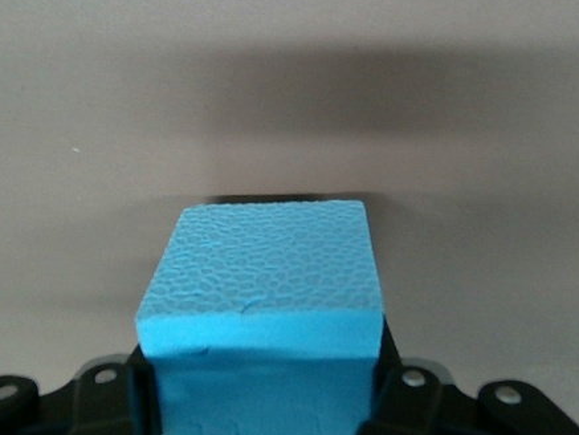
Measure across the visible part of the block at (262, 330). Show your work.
Physical size ~ 5.8 cm
Edge pixels: (138, 330), (380, 330)
Apparent size = 380 - 138 = 242 px
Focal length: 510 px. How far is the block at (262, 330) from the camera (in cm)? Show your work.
Distance = focal length * physical size / apparent size = 510 * 5.8 / 242 = 12.2 cm
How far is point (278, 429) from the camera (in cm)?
12.8
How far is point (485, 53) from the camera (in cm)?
17.4
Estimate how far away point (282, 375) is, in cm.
12.5
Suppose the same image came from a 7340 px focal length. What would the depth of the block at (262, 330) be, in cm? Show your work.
Distance = focal length * physical size / apparent size = 7340 * 5.8 / 242 = 175.9 cm
